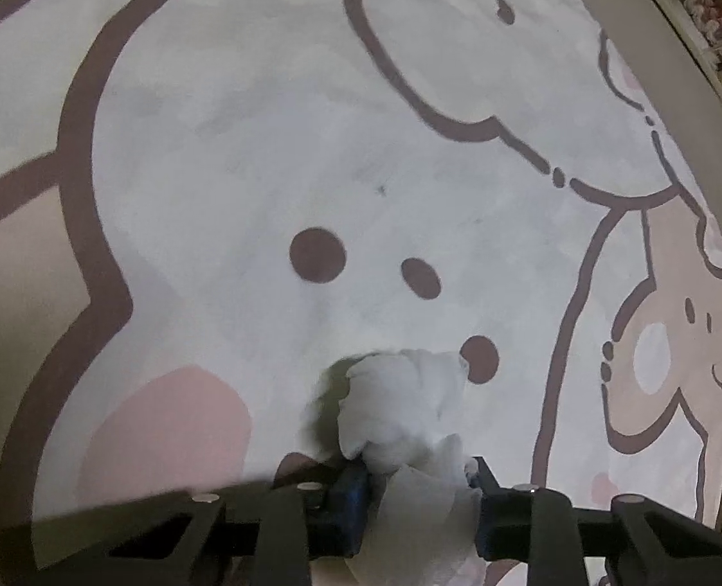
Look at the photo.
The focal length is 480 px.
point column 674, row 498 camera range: 26.5 cm
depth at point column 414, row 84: 21.2 cm
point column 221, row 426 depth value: 12.7 cm
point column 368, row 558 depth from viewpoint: 11.5 cm
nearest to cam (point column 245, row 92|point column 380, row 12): Point column 245, row 92
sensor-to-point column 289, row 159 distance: 16.5 cm
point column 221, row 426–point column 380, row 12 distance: 20.3 cm
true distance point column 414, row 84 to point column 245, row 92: 8.8 cm
